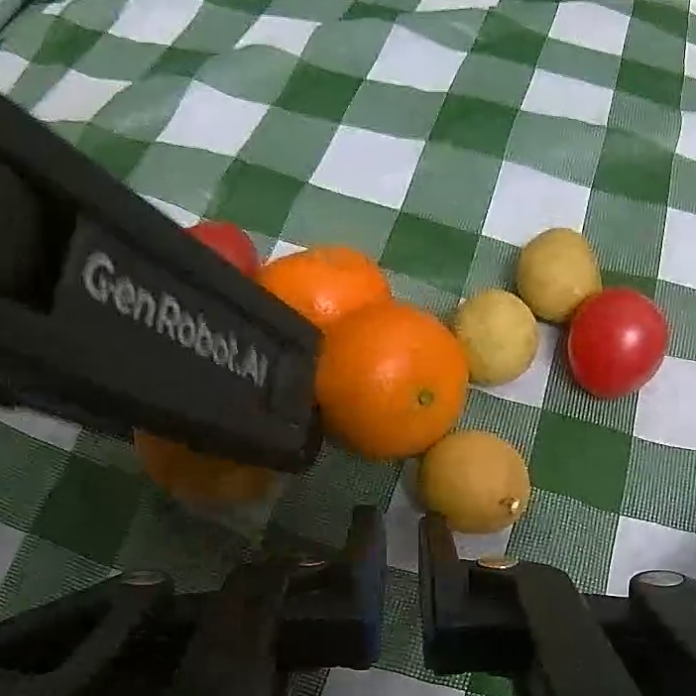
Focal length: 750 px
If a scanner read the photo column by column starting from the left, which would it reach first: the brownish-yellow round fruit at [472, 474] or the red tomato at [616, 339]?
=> The brownish-yellow round fruit.
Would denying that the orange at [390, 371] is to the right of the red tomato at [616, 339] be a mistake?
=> No.
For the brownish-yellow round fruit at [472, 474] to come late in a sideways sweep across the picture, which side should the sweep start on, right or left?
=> Left.
